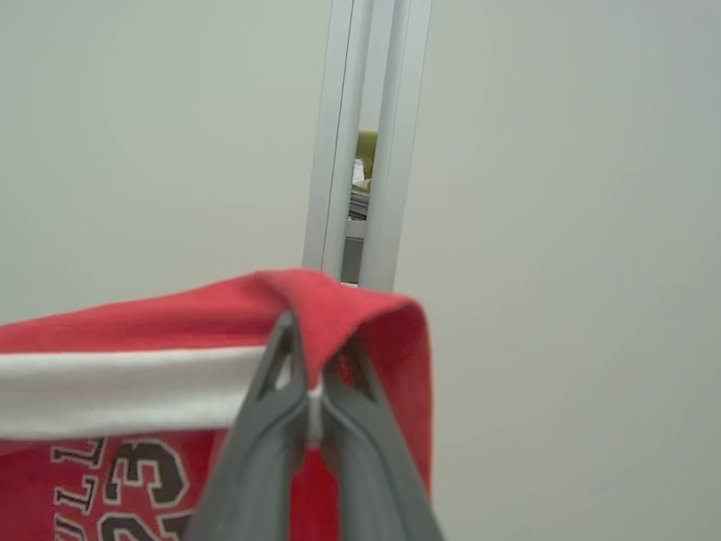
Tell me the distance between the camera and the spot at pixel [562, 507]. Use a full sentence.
The range from the camera to the spot at pixel [562, 507] is 44.7 centimetres.

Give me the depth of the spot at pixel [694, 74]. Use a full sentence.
Along the camera's viewing axis, the spot at pixel [694, 74] is 44.4 centimetres out.

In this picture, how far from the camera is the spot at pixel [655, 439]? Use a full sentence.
By my estimate, the spot at pixel [655, 439] is 43.7 centimetres from the camera.

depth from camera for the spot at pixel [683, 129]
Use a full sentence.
By my estimate, the spot at pixel [683, 129] is 44.3 centimetres from the camera.

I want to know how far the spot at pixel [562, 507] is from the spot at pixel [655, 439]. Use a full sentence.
Measured in 3D, the distance from the spot at pixel [562, 507] to the spot at pixel [655, 439] is 10.0 centimetres.

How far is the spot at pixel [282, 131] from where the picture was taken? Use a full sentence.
The distance between the lens and the spot at pixel [282, 131] is 48.5 centimetres.

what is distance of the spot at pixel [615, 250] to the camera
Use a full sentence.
The spot at pixel [615, 250] sits 44.8 centimetres from the camera.

